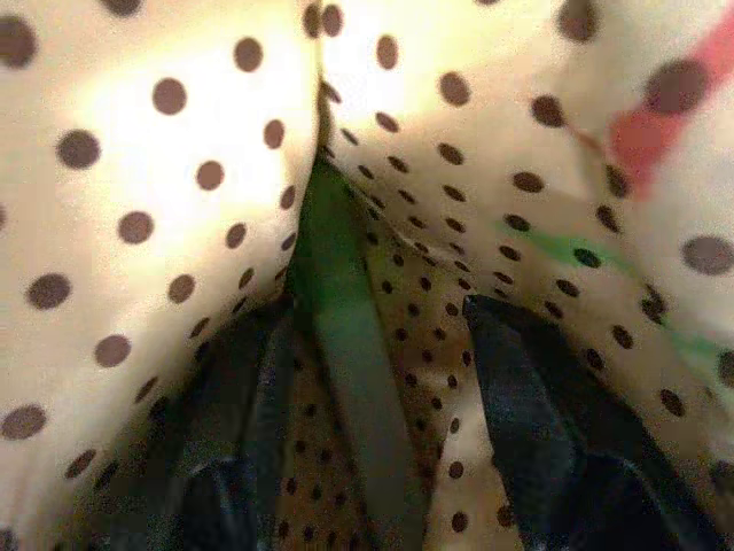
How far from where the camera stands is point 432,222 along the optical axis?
3.35 inches

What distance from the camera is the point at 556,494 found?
65 mm

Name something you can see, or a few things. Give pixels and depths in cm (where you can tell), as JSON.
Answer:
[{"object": "red marker", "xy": [671, 115]}, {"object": "light green marker", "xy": [350, 357], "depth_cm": 10.9}]

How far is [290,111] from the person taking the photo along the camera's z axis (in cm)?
7.2

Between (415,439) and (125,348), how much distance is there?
0.264 ft

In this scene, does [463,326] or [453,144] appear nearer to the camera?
[453,144]

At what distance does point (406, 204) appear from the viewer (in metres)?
0.085

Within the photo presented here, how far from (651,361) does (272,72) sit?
7.0 cm

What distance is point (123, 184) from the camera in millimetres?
57

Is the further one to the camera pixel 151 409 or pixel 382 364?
pixel 382 364

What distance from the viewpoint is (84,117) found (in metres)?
0.052

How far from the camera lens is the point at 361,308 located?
108 millimetres

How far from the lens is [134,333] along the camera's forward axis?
0.210ft

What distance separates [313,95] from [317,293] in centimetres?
4.5

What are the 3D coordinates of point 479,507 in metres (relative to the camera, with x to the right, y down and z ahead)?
(0.026, 0.051, 0.098)

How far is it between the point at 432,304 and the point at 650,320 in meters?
0.051

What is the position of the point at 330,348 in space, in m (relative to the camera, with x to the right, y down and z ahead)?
(-0.007, 0.017, 0.108)
